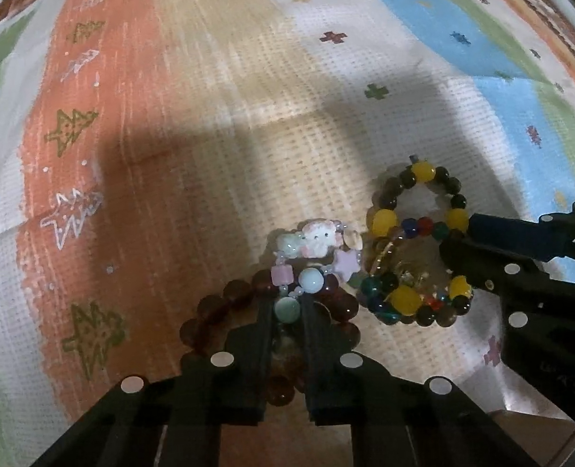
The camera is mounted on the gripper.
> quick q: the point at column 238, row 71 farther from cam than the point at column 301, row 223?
Yes
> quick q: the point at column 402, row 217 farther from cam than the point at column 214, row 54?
No
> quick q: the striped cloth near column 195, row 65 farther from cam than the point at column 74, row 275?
Yes
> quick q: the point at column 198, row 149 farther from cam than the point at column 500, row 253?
Yes
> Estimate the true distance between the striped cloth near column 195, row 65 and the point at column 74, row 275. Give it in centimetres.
About 14 centimeters
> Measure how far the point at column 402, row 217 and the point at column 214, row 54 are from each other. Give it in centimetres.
About 15 centimeters
